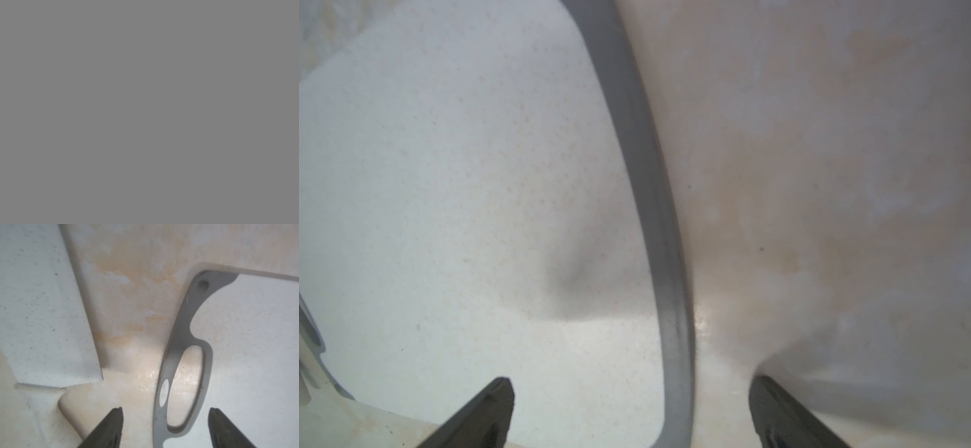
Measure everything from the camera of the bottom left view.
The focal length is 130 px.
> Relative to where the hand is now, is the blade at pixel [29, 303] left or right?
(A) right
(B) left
(B)
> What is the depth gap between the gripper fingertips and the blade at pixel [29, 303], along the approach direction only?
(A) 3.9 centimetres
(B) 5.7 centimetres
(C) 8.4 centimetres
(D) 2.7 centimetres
(D)
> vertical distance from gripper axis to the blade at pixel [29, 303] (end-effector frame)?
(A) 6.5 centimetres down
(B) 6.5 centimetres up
(B)
